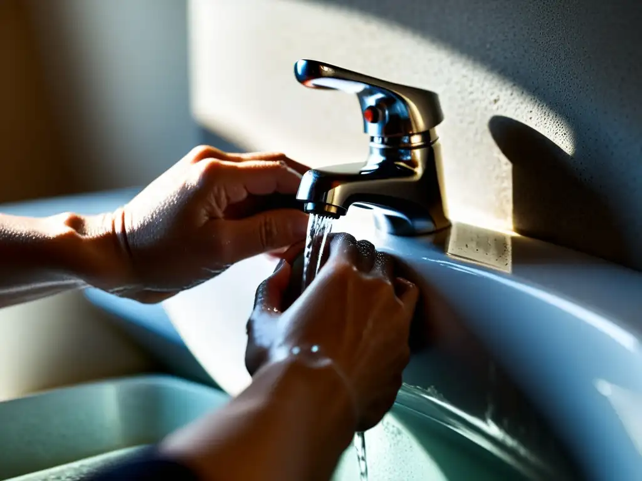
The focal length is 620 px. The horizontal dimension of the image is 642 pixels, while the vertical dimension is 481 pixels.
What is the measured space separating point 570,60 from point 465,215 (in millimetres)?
170

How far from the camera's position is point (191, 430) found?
31 cm

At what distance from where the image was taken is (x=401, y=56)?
0.60 metres

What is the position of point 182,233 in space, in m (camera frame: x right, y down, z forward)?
(-0.12, -0.01, 0.55)

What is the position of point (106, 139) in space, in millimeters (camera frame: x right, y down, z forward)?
(-376, -177, 1086)

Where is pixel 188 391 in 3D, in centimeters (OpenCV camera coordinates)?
(-17, 19, 78)

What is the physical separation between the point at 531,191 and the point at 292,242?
0.69 ft

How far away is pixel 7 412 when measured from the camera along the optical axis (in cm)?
74

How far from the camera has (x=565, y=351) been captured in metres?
0.40

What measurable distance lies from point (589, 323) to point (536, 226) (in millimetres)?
150

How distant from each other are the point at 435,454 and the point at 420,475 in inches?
0.9

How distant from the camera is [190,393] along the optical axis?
2.55 feet

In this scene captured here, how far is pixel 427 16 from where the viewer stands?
1.85 feet

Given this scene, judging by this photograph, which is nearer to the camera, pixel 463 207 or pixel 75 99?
pixel 463 207

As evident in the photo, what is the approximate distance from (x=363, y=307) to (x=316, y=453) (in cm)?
11

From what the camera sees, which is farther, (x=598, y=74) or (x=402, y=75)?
(x=402, y=75)

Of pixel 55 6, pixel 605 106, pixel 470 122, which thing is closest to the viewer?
pixel 605 106

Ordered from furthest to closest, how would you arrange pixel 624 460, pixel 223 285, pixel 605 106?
pixel 223 285 → pixel 605 106 → pixel 624 460

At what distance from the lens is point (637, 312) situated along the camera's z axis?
1.27 feet

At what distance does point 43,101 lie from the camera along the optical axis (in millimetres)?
1137

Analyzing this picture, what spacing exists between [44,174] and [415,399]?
3.05ft

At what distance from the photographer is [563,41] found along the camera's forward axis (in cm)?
46

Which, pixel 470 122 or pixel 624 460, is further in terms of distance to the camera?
pixel 470 122
